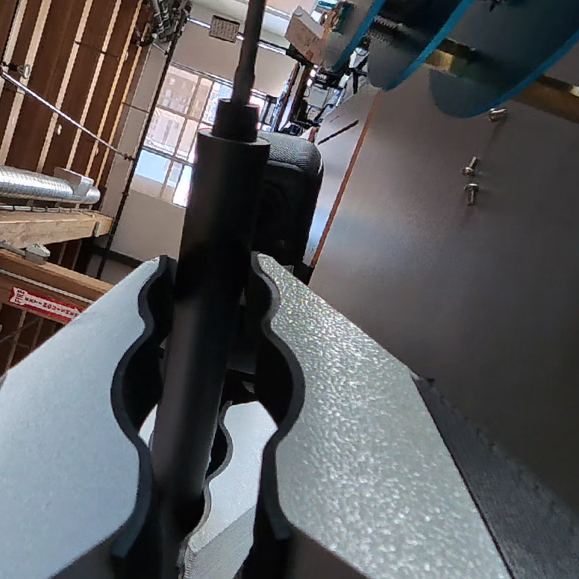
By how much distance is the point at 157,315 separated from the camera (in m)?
0.12

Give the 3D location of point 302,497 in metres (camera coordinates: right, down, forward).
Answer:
(0.001, 0.026, 0.075)

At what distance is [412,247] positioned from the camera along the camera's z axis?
0.27 metres

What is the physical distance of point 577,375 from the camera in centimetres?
14.0

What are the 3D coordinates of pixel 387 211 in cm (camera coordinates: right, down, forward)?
(4.9, -4.1, 33.0)

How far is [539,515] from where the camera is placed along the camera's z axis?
7.6 centimetres

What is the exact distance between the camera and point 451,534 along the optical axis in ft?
0.24

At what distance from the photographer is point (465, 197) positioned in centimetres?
23.8

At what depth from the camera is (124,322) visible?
0.10 metres

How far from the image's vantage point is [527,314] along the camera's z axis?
16.8 cm

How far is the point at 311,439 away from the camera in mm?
84
